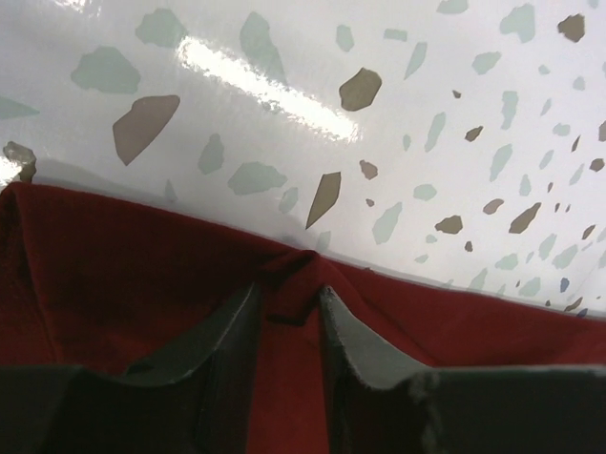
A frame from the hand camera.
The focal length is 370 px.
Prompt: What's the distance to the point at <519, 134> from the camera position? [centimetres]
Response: 18.7 cm.

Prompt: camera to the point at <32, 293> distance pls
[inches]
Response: 5.3 in.

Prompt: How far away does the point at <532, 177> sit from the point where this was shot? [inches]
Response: 8.0 in.

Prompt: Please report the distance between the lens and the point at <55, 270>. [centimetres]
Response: 13.1 cm.

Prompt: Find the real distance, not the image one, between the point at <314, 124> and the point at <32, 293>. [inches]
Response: 4.7 in.

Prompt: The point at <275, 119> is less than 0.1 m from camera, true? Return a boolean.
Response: False

